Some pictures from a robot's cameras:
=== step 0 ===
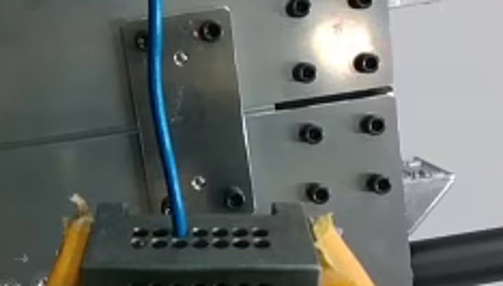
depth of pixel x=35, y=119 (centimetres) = 29.5
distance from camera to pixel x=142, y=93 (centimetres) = 29.8
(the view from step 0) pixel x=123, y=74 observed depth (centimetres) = 29.7
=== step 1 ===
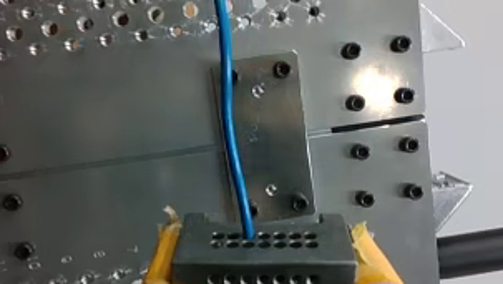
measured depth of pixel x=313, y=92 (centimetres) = 30.1
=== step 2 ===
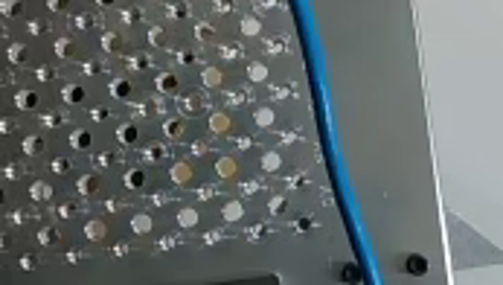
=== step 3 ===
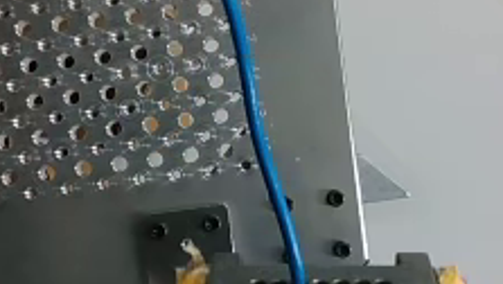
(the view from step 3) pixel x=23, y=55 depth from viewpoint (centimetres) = 39.2
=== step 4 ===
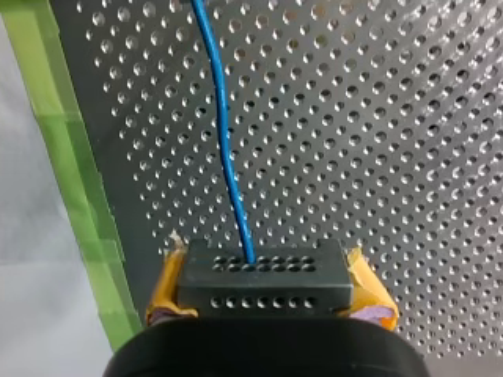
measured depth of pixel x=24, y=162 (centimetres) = 42.8
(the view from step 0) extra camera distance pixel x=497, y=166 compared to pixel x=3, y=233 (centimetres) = 7.5
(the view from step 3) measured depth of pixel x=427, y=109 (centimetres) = 41.3
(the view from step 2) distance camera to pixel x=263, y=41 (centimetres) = 39.9
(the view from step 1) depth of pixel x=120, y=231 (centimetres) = 30.5
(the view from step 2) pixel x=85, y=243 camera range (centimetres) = 40.1
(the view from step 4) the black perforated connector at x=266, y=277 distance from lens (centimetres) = 11.2
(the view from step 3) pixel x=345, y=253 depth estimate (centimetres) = 38.8
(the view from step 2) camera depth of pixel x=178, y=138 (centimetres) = 39.9
